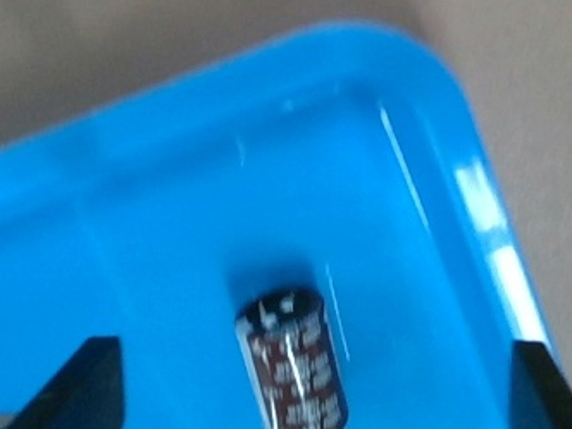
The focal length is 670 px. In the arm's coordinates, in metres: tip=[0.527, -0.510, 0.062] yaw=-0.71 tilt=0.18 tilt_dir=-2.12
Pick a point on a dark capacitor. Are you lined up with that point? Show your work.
Dark capacitor: at (293, 374)
Going straight down, the gripper lands at: (322, 257)
Error right in the image ≈ -0.009 m
Error up in the image ≈ -0.026 m
Image right, in the arm's axes = (cos(yaw), sin(yaw)) = (cos(-0.71), sin(-0.71)) = (0.758, -0.652)
Image up, in the arm's axes = (-sin(yaw), cos(yaw)) = (0.652, 0.758)
Move = error right × image right + error up × image up = -0.009 × (0.758, -0.652) + (-0.026) × (0.652, 0.758) = (-0.024, -0.014) m
New position = tip + move = (0.527, -0.510) + (-0.024, -0.014) = (0.503, -0.524) m
Distance to move = √((-0.024)² + (-0.014)²) = 0.028 m
Lined up (within 0.02 m)? 0.028 ≥ 0.02, so no
